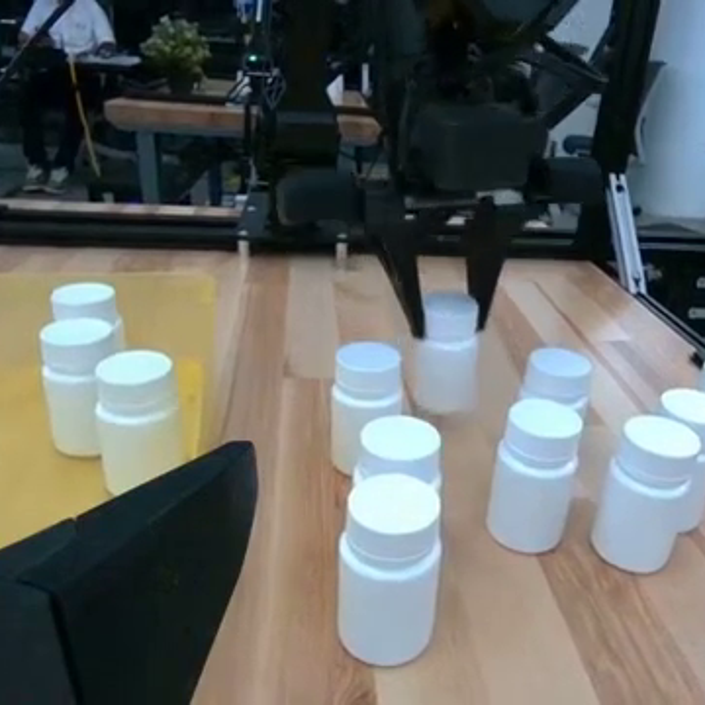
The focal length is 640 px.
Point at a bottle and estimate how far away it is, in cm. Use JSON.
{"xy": [392, 535], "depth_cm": 22.6}
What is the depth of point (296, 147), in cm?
64.9
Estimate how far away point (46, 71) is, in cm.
324.6
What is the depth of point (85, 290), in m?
0.350
